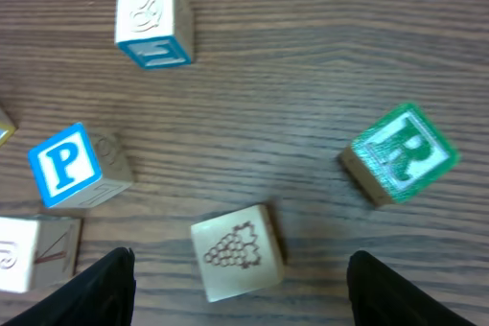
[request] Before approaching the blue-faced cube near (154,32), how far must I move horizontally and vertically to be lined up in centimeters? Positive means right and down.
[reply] (-4.3, -6.2)
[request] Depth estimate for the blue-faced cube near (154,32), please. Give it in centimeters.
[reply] 14.1
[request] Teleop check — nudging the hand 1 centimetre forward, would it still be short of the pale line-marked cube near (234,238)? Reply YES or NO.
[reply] YES
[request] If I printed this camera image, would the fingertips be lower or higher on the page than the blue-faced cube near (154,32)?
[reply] lower
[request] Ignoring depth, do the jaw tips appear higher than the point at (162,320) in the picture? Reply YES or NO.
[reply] YES
